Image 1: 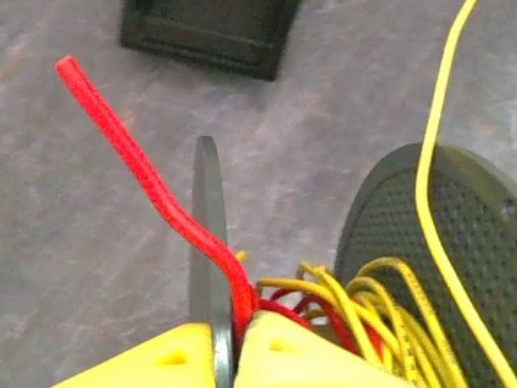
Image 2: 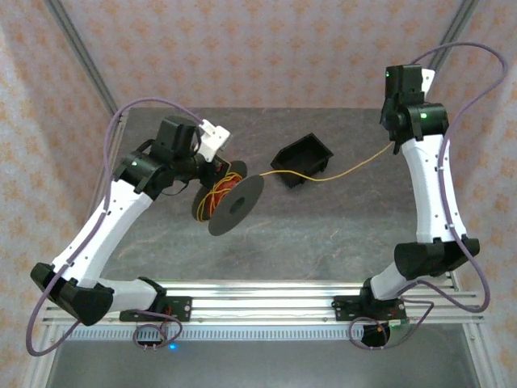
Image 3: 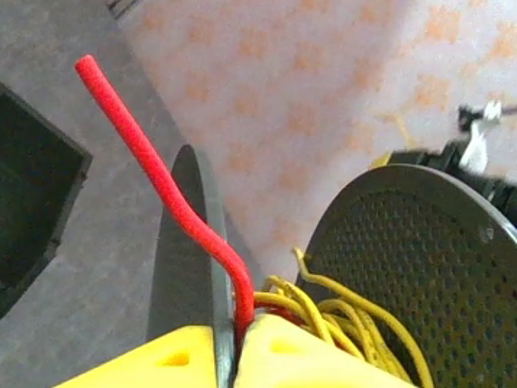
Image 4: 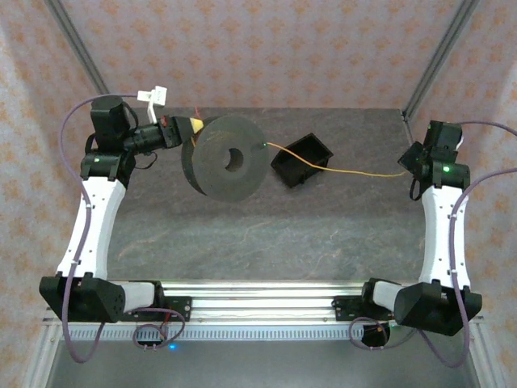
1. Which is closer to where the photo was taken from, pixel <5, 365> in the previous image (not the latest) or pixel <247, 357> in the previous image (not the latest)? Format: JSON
{"answer": "pixel <247, 357> in the previous image (not the latest)"}
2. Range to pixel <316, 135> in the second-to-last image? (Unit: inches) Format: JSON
{"answer_in": 35.0}
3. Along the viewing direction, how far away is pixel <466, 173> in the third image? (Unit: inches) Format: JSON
{"answer_in": 22.0}
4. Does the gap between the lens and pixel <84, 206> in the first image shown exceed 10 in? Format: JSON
{"answer": true}
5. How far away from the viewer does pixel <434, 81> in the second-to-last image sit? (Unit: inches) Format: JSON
{"answer_in": 31.7}
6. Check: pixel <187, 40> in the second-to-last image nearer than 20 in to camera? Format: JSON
{"answer": false}
